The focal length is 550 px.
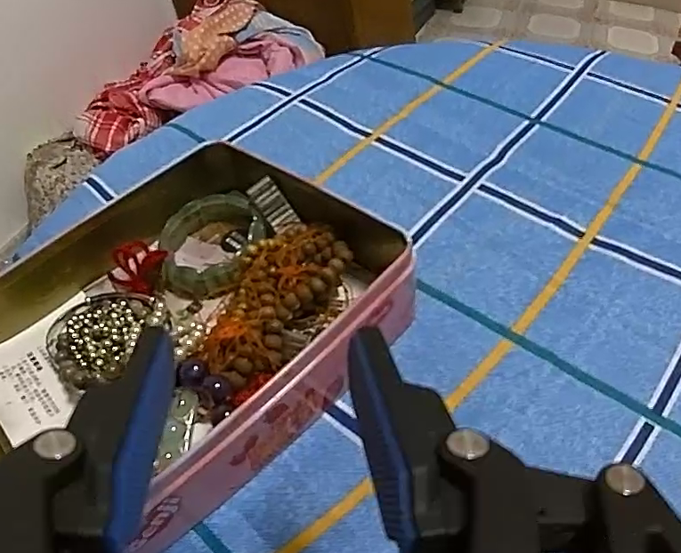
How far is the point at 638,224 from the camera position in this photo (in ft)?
0.899

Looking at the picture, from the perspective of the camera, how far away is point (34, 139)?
110.6cm

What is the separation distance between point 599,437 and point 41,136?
1287 millimetres

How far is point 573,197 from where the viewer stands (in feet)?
0.972

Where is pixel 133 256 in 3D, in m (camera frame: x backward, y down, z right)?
(-0.280, -0.009, -0.111)

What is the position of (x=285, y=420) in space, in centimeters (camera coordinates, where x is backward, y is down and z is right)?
(-21.1, 5.7, -2.0)

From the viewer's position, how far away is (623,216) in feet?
0.921

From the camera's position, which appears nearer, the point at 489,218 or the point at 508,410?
the point at 508,410

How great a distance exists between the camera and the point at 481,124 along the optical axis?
1.152 feet

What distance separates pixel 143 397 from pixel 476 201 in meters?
0.253

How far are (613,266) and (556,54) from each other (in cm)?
21.9

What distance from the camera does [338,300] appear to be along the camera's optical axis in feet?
0.852

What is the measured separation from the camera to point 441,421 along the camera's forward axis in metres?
0.088

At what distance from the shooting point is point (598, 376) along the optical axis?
0.736 ft

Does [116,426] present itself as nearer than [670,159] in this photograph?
Yes

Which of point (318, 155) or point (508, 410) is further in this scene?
point (318, 155)

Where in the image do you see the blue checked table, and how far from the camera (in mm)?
(625, 237), 271 mm

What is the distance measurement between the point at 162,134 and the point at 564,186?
11.39 inches
